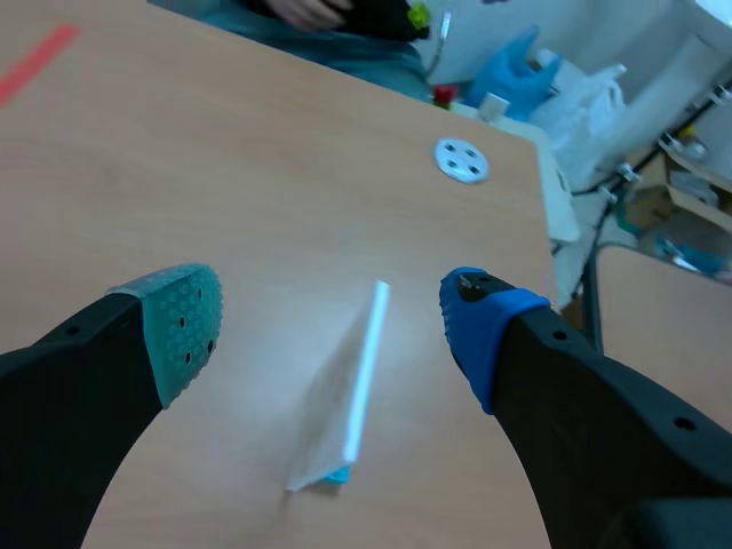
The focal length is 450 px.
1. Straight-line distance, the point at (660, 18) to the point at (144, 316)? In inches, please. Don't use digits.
one hundred fourteen inches
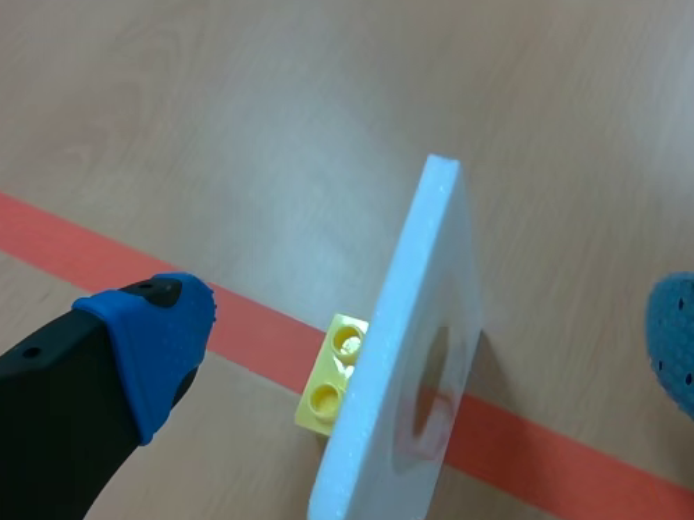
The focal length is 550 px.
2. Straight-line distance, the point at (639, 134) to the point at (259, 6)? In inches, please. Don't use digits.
seven inches
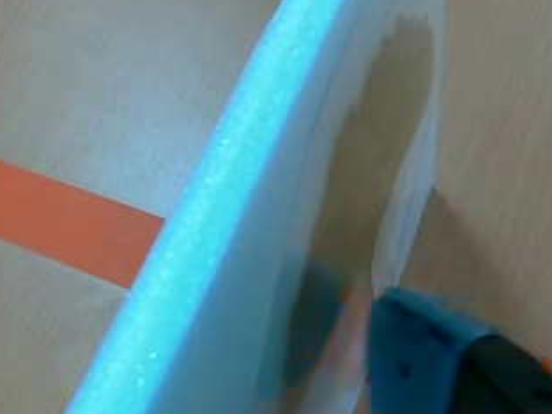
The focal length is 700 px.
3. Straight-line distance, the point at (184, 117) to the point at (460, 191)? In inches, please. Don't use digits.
three inches
